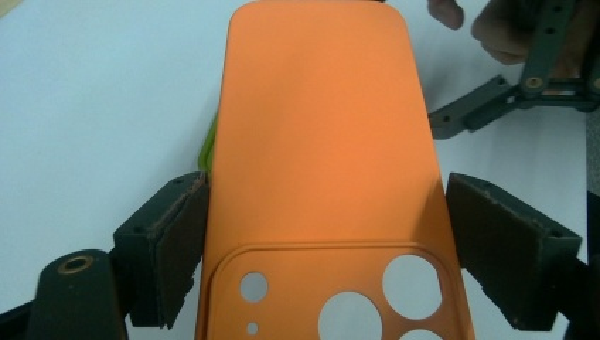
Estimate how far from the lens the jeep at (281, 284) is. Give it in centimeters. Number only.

not in frame

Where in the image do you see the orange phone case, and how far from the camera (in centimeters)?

(319, 163), 9.0 cm

